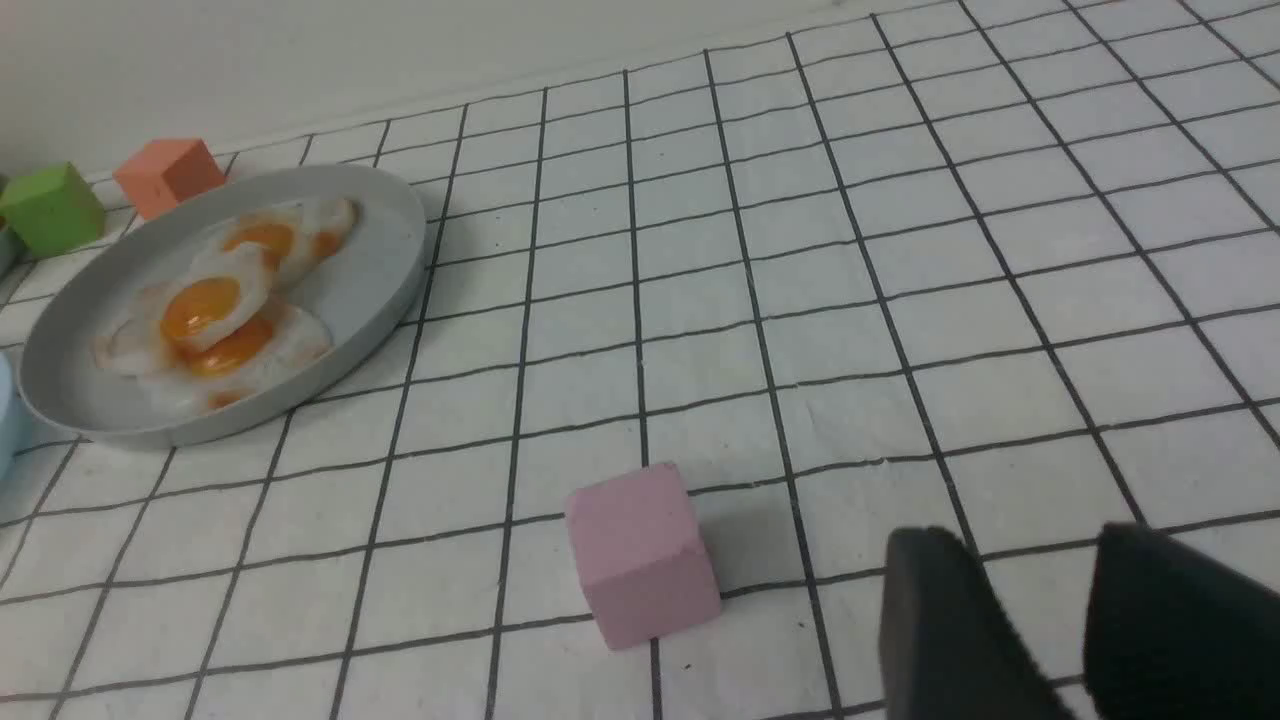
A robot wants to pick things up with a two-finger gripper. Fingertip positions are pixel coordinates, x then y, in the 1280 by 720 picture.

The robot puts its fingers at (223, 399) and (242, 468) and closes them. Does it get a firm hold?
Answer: Yes

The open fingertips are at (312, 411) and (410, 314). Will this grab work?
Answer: No

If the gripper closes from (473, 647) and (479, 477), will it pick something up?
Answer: No

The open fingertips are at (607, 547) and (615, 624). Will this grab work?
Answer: No

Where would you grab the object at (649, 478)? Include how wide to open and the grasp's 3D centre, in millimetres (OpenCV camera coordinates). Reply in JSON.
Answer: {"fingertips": [[556, 604], [741, 541]], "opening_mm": 58, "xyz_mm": [-3, 58, 269]}

